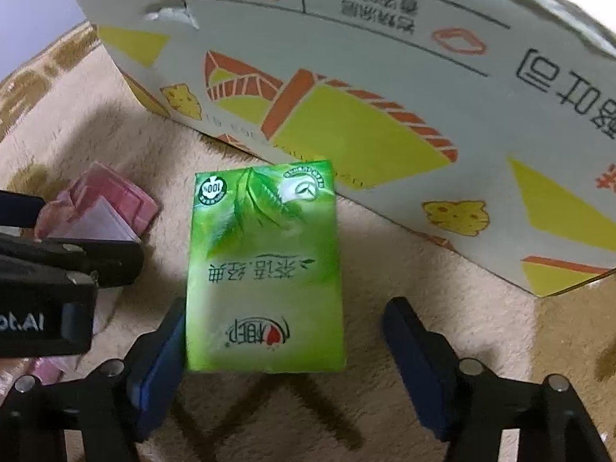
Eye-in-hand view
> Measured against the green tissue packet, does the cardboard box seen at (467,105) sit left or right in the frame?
right
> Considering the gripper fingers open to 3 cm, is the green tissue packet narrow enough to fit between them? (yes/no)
no
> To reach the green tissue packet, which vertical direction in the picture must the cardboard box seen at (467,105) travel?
down
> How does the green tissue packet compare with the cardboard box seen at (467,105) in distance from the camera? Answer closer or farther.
farther
